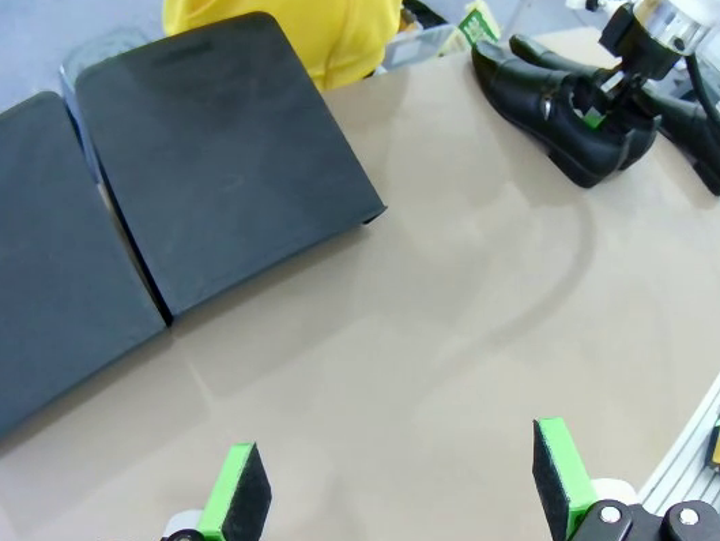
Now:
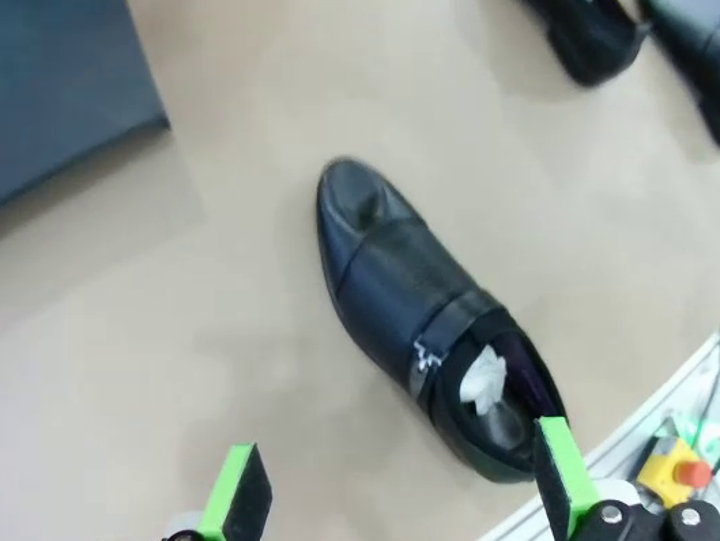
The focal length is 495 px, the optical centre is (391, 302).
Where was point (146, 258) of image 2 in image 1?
[371, 320]
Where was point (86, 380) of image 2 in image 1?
[338, 420]
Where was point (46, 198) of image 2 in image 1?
[272, 279]
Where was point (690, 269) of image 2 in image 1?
[717, 286]
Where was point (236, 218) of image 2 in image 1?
[430, 287]
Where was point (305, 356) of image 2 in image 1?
[499, 379]
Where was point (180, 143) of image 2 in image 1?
[376, 236]
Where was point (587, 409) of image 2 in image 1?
[678, 393]
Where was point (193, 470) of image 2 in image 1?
[436, 478]
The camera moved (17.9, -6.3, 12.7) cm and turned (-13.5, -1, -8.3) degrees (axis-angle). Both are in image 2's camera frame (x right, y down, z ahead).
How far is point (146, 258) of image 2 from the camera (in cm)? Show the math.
Match in image 1: (371, 320)
Lens distortion: too large to triangulate
Depth ≈ 34.0 cm
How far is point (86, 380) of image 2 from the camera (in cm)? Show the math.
Match in image 1: (338, 420)
Lens distortion: too large to triangulate
Depth ≈ 31.5 cm
